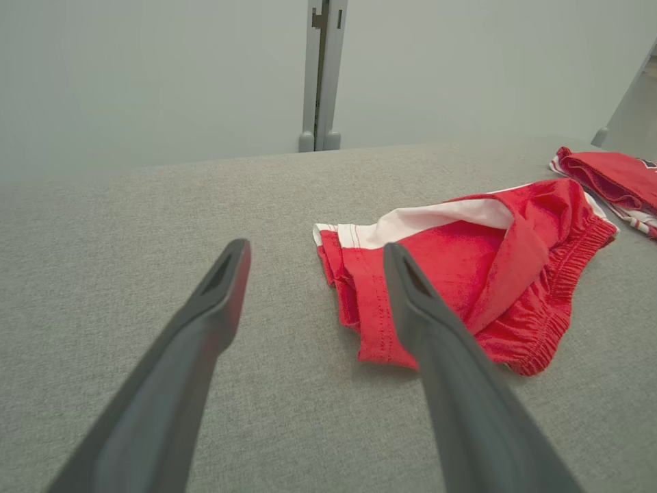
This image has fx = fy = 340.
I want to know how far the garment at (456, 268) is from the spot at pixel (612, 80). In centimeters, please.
It comes to 125.7 cm.
